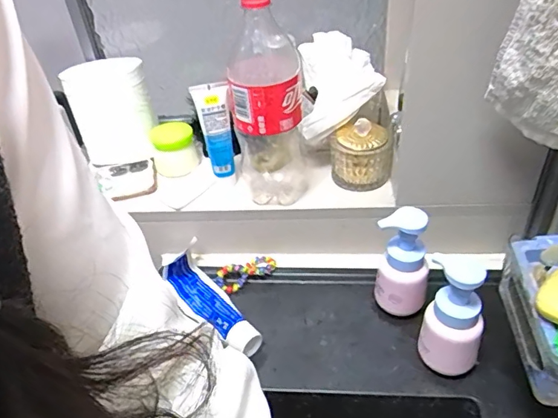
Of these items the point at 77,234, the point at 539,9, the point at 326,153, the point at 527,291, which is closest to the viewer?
the point at 77,234

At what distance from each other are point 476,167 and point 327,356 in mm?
383

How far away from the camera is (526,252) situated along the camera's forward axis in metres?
0.437

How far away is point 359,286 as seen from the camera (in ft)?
1.956

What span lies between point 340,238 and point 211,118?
218 millimetres

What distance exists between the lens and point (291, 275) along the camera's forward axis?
2.024 ft

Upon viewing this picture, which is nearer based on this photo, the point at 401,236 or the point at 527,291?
the point at 527,291

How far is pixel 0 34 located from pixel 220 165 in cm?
42.6

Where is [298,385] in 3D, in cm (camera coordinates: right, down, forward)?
(2.1, 19.0, 51.0)

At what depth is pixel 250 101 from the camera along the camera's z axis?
49.6cm

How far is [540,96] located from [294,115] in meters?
0.237

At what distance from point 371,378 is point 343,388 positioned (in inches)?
1.29

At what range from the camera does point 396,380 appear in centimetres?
49.8

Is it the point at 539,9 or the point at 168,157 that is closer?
the point at 539,9

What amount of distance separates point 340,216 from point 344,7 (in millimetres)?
287

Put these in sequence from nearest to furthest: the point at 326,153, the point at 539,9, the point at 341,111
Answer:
1. the point at 539,9
2. the point at 341,111
3. the point at 326,153

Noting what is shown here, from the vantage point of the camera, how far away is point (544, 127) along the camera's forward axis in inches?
15.97

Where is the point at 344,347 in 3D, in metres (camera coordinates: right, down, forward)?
(0.073, 0.155, 0.528)

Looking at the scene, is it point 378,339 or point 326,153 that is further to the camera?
point 326,153

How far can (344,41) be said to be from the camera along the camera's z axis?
0.618 meters

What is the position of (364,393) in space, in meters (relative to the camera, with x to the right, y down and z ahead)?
(0.088, 0.191, 0.490)

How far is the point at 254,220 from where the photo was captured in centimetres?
60.4

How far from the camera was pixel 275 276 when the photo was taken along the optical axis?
2.020 ft
